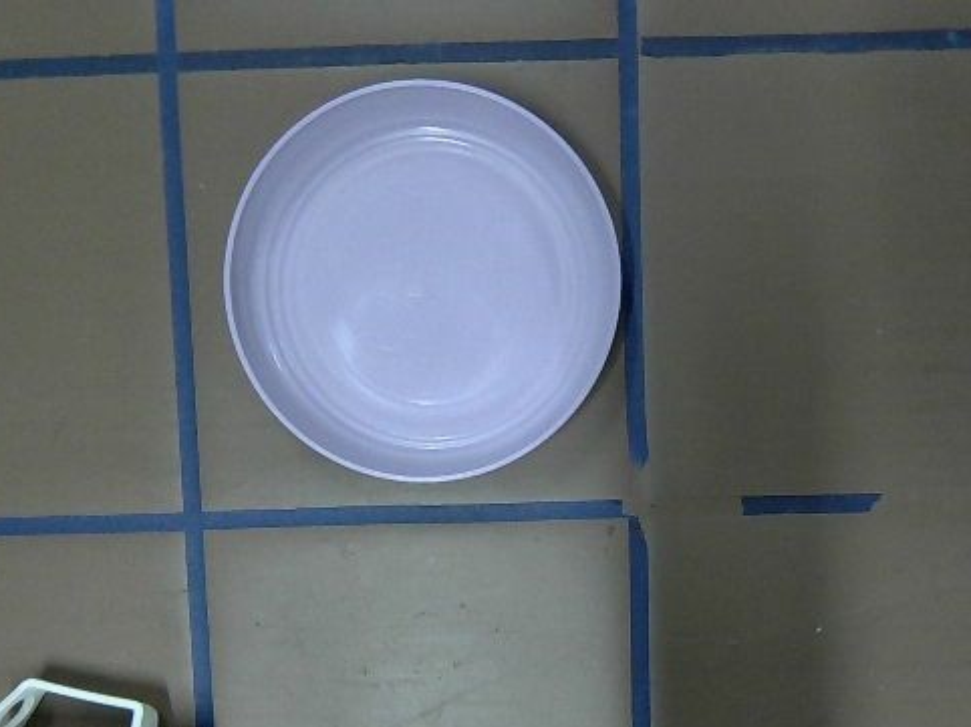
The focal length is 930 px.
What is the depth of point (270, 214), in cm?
47.6
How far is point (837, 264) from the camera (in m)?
0.490
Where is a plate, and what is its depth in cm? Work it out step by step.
Pixel: (422, 276)
Edges: (422, 81), (422, 480)
Apparent span = 480 − 81 = 399 px
Real span ≈ 20.2 cm
Distance = focal length × real span ÷ apparent span = 930 × 20.2 ÷ 399 = 47.1 cm
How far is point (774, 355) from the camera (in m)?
0.494
